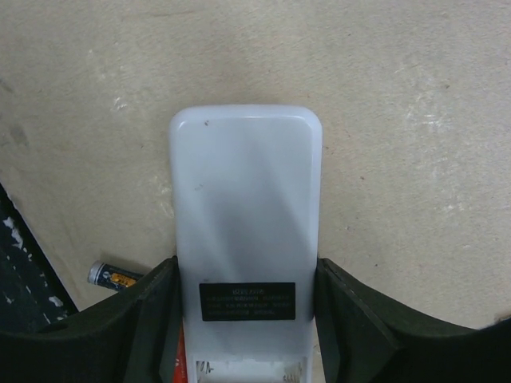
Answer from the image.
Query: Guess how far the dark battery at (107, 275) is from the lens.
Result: 15 cm
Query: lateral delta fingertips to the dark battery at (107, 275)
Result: 6 cm left
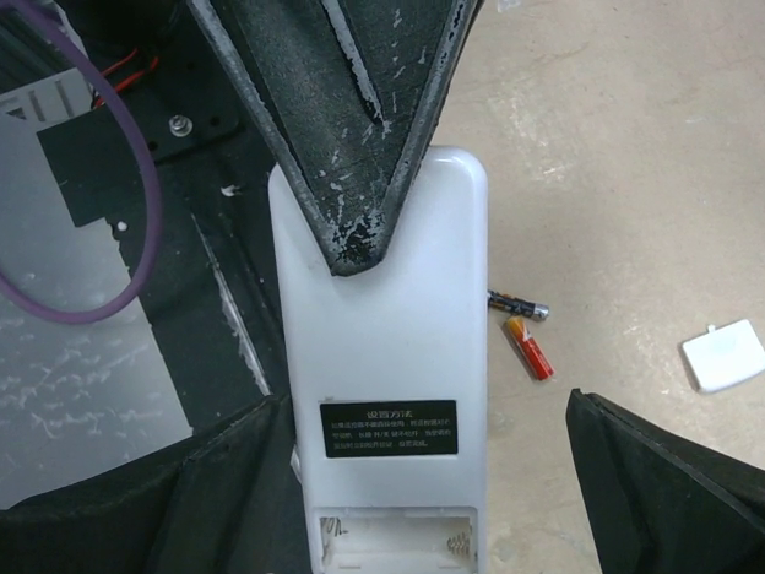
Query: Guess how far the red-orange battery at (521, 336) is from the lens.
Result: 32 cm
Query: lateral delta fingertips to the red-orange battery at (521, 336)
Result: 5 cm right
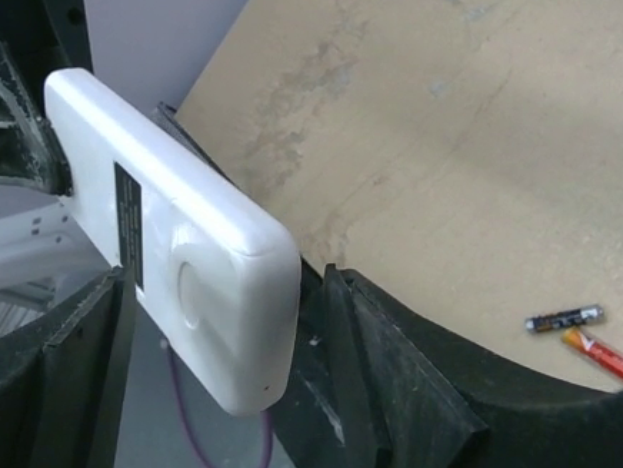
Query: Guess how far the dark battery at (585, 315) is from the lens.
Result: 35 cm
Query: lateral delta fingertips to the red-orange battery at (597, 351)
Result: 20 cm right
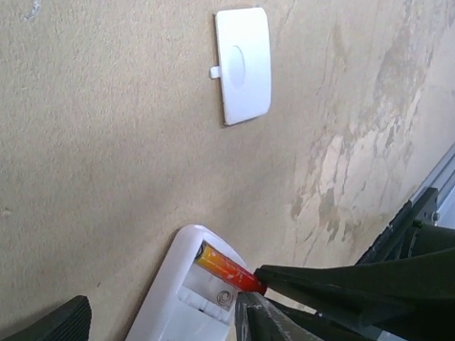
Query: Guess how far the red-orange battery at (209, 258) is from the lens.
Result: 18 cm
